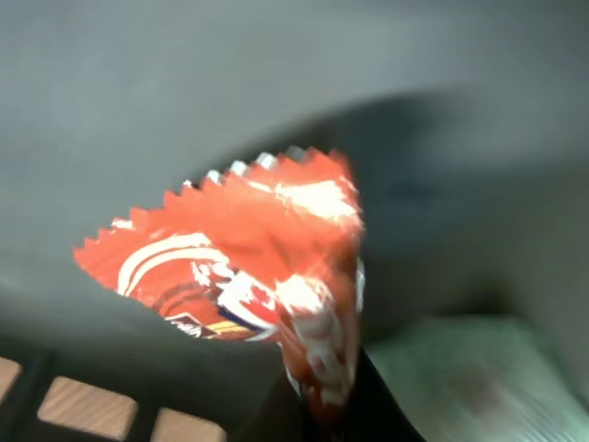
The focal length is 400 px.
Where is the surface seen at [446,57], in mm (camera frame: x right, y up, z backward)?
(28, 30, -71)

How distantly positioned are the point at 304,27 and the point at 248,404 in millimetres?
143

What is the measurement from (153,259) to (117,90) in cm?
4.1

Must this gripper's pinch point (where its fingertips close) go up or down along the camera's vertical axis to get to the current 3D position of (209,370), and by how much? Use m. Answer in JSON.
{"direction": "down", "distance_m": 0.022}

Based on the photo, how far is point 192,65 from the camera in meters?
0.076

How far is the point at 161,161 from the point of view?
9.2 cm

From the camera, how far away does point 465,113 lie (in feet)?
0.256

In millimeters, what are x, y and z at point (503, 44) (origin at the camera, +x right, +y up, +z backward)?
(37, 32, -68)

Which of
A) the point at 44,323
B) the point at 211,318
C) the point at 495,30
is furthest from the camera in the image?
the point at 44,323

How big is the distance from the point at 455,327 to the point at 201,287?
84mm

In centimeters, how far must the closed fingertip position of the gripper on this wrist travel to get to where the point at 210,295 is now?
3.0

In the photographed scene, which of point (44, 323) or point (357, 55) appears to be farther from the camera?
point (44, 323)

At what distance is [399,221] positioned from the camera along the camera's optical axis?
3.92 inches

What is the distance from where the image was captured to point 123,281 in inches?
4.22

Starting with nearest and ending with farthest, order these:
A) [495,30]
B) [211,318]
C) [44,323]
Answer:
[495,30] → [211,318] → [44,323]

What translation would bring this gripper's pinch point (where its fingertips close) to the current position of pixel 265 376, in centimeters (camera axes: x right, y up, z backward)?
(-1.7, -2.7, -6.1)

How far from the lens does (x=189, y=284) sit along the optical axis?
0.098 metres

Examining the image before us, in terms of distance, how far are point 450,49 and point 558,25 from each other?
0.018m

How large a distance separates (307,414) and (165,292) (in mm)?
53

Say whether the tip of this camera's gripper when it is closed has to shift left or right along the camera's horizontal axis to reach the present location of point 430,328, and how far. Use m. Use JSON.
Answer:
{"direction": "right", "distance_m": 0.040}

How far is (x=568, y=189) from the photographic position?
0.089m

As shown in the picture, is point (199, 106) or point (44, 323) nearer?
point (199, 106)

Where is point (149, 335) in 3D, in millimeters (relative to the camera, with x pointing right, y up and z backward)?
(-49, -39, -139)

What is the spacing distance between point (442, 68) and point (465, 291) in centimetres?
7.2

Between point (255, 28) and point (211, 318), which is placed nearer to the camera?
point (255, 28)

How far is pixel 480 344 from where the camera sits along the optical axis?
0.128 metres

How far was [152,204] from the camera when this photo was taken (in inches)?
3.95
